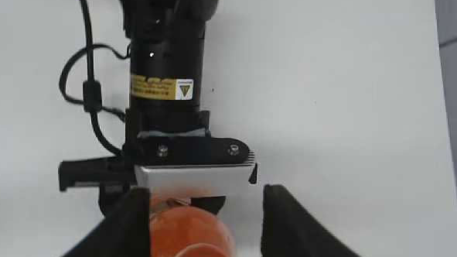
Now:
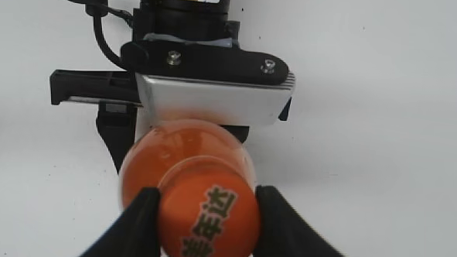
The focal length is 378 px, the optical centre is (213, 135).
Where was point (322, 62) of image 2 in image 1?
[285, 128]
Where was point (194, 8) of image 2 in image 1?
[173, 106]
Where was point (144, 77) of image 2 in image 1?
[141, 168]
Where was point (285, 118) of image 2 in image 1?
[255, 181]
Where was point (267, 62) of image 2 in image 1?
[232, 146]
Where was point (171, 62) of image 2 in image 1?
[160, 154]
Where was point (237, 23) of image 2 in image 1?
[208, 112]
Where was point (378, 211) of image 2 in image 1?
hidden
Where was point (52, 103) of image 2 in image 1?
[60, 190]
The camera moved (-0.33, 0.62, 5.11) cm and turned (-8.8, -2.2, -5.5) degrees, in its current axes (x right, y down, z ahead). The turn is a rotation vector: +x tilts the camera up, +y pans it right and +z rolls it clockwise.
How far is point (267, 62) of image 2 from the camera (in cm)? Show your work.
Same point in image 1: (232, 146)
Lens distortion: small
Without the rotation = (232, 146) rotated by (8.8, 2.2, 5.5) degrees = (248, 90)
Parallax in y = 90 - 62 = 28 px
Pixels from centre = 90 - 135 = -45 px
Depth = (focal length · move down - pixels from centre · move ahead) / parallax = (378 · 0.62 - (-45) · 5.11) / 28 = (234.36 - (-229.95)) / 28 = 464.31 / 28 = 16.6 cm
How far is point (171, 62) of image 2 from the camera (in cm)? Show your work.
Same point in image 1: (160, 154)
Lens distortion: small
Without the rotation = (160, 154) rotated by (8.8, 2.2, 5.5) degrees = (176, 91)
Parallax in y = 91 - 62 = 29 px
Pixels from centre = 91 - 135 = -44 px
Depth = (focal length · move down - pixels from centre · move ahead) / parallax = (378 · 0.62 - (-44) · 5.11) / 29 = (234.36 - (-224.84)) / 29 = 459.2 / 29 = 15.8 cm
